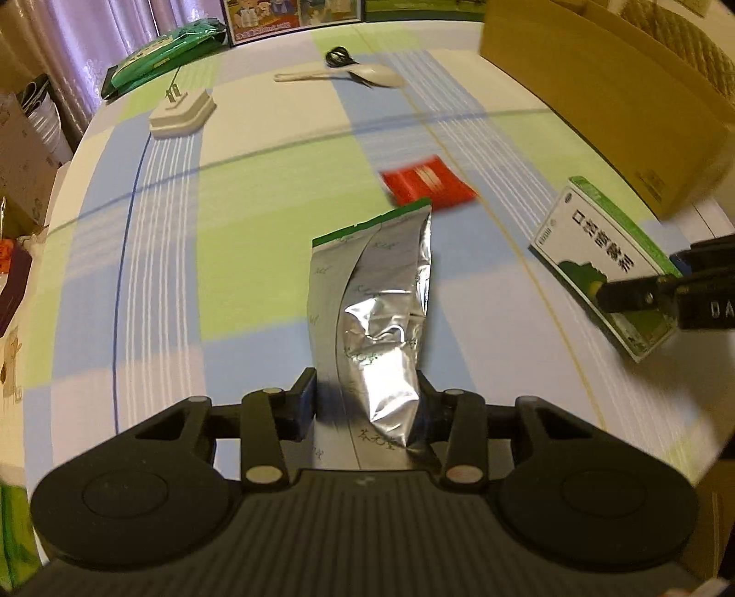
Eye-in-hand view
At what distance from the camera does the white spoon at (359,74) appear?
12.5 inches
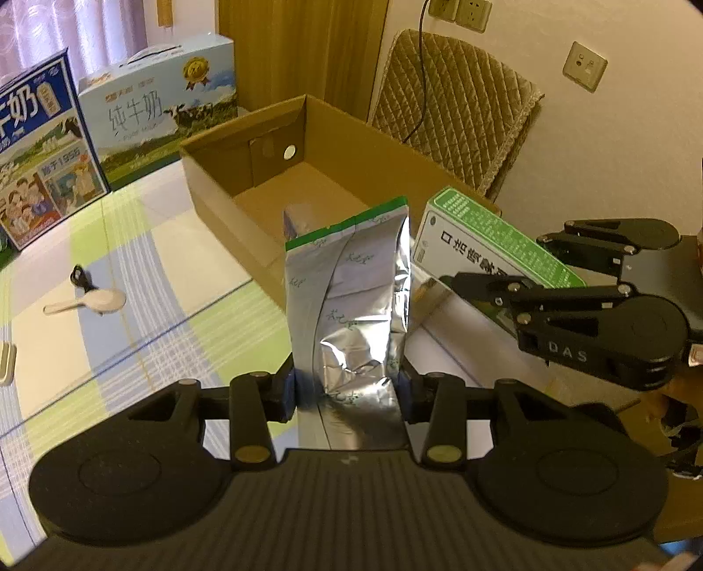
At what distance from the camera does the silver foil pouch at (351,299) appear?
5.0 inches
